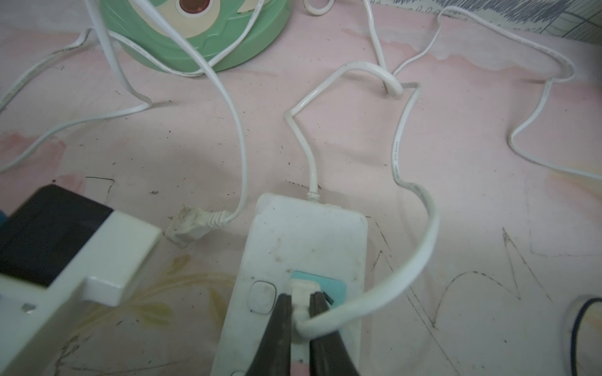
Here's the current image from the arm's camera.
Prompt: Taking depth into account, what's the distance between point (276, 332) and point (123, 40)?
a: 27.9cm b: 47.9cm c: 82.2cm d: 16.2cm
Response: a

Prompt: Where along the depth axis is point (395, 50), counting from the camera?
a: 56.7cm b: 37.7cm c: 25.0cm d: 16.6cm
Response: c

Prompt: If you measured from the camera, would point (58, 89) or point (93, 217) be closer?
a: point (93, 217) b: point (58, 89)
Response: a

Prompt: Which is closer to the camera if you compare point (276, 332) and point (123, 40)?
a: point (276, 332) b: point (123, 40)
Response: a

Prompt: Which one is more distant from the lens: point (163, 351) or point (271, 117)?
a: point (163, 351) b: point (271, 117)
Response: b

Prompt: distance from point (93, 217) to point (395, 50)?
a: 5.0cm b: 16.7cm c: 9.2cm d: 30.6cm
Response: d

